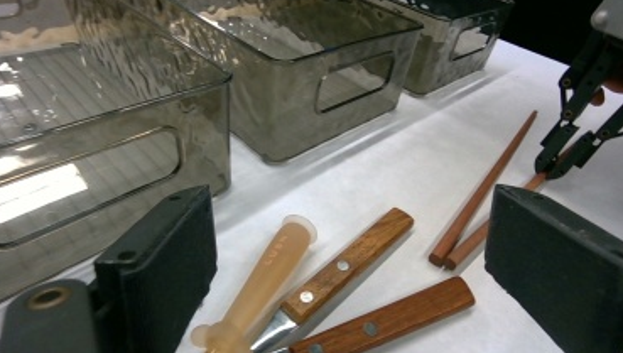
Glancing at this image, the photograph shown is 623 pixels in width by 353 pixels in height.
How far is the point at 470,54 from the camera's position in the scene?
381mm

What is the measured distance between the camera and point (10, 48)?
1.073ft

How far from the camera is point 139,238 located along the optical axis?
0.070 metres

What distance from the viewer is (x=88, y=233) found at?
172 mm

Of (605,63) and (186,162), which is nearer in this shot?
(186,162)

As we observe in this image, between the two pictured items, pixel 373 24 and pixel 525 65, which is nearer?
pixel 373 24

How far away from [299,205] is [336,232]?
30 mm

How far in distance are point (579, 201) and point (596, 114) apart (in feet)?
0.583

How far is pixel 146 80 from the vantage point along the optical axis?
0.883ft

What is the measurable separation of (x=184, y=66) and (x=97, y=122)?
0.085 meters

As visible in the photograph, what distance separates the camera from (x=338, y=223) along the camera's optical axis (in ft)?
0.728

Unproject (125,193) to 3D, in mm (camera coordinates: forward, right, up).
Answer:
(176, -88, -8)

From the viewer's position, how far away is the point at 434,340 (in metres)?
0.172

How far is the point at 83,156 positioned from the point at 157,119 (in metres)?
0.033

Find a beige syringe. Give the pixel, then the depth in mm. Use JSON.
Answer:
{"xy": [260, 287], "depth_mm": 168}

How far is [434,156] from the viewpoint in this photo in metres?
0.289

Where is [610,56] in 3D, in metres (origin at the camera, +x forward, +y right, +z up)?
(0.233, 0.196, 0.079)

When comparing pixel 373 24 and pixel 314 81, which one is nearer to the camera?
pixel 314 81
